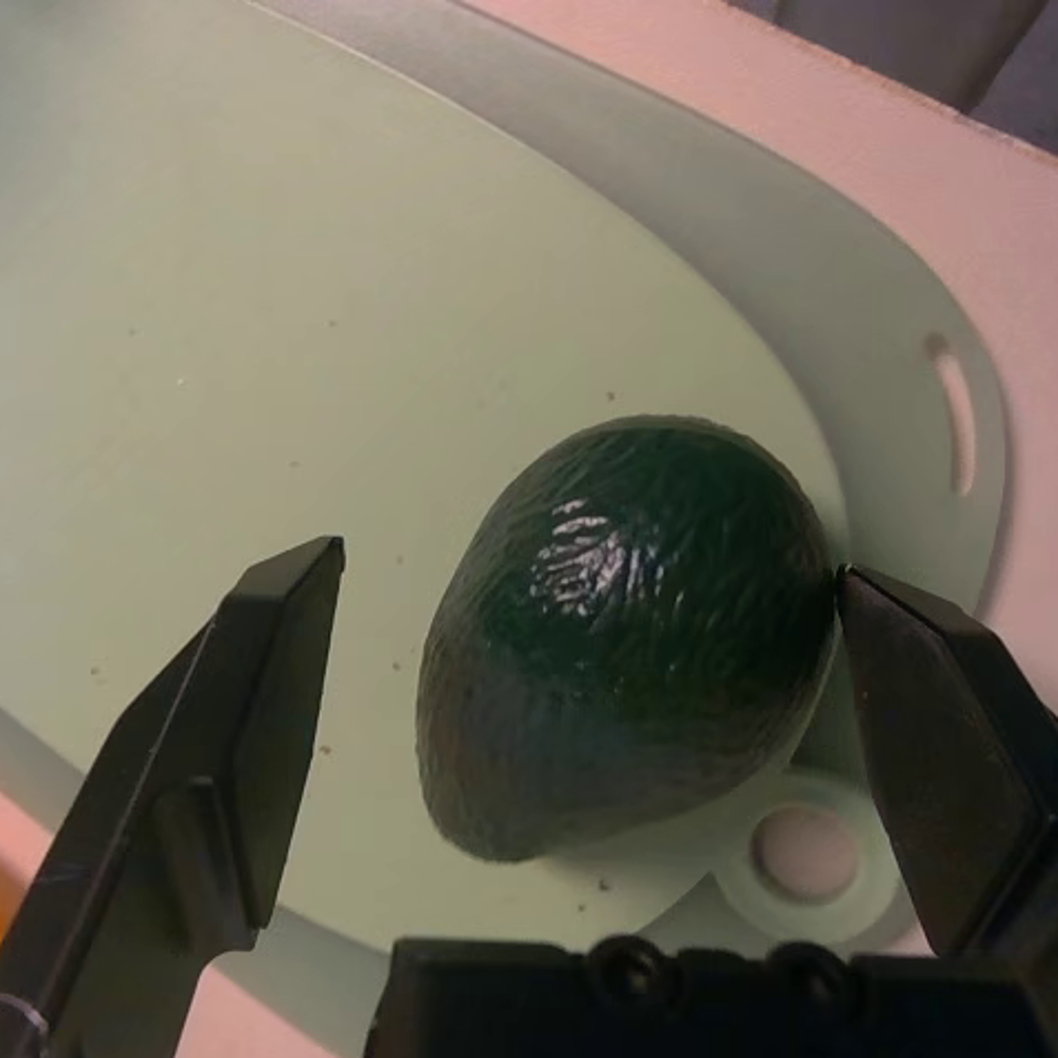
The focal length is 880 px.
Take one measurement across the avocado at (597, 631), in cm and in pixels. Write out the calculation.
Actual size ≈ 6.1 cm
Endpoints: (419, 688), (828, 559)
Apparent size = √((828 - 419)² + (688 - 559)²) = 429 px
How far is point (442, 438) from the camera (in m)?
0.184
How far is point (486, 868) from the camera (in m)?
0.191
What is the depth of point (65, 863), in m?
0.070
